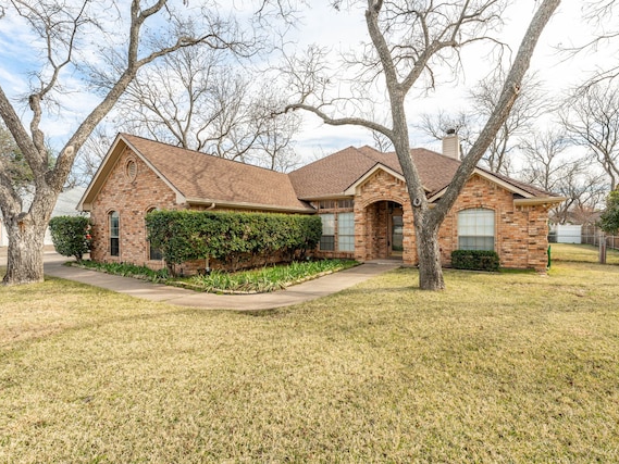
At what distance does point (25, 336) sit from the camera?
17.0ft

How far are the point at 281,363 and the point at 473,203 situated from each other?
1066 cm

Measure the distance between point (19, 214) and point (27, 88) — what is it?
650 centimetres

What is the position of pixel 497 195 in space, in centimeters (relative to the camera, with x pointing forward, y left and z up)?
(1119, -717, 141)

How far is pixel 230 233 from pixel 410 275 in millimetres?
6475

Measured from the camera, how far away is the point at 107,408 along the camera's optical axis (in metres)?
3.12

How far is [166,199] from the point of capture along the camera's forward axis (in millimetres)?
11513

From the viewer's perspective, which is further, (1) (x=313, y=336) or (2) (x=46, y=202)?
(2) (x=46, y=202)

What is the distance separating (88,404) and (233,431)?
1652 millimetres

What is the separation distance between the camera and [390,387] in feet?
11.0

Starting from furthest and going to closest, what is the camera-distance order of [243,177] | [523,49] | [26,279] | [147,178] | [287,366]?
[243,177] → [147,178] → [26,279] → [523,49] → [287,366]

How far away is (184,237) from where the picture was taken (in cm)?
938

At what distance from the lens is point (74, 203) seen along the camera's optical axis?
32.8m

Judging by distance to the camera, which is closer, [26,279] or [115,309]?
[115,309]

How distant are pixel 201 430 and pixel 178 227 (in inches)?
295

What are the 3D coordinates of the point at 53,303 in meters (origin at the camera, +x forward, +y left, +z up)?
(7.30, 5.94, -1.67)

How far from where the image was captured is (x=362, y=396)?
3.21m

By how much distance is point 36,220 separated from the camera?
9.95m

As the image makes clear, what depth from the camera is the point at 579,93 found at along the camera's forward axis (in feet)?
32.0

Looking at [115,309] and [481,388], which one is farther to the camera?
[115,309]

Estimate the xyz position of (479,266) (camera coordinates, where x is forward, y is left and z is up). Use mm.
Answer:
(11048, -6371, -1303)

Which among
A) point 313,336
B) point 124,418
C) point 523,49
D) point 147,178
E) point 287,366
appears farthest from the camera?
point 147,178

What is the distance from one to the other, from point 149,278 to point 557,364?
10966 millimetres
